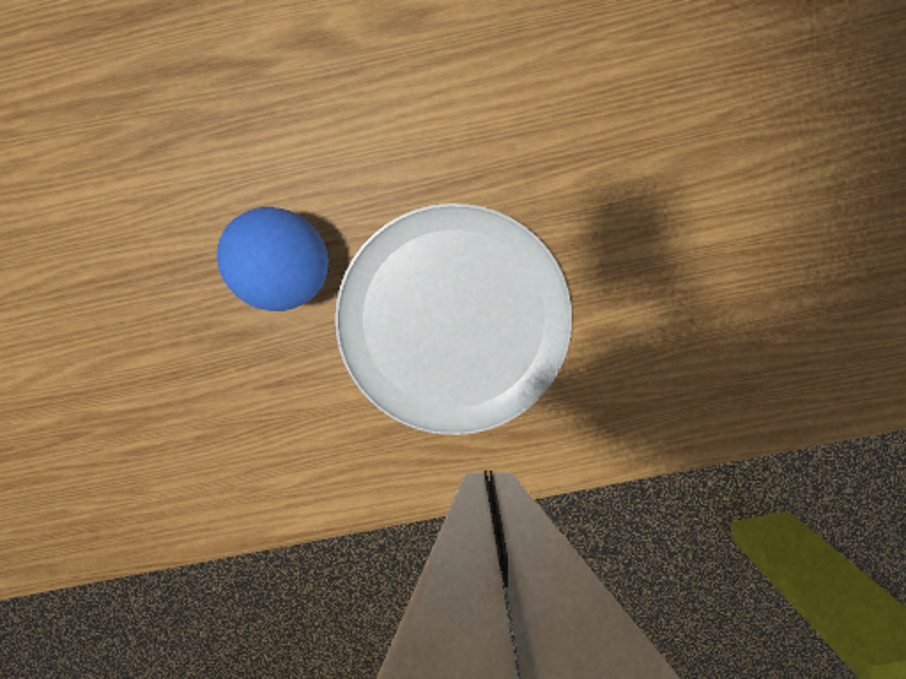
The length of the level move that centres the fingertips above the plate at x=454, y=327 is 19 mm.
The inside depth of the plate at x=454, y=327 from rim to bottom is 9 mm.
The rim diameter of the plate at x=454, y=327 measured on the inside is 130 mm.
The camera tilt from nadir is 14 degrees.
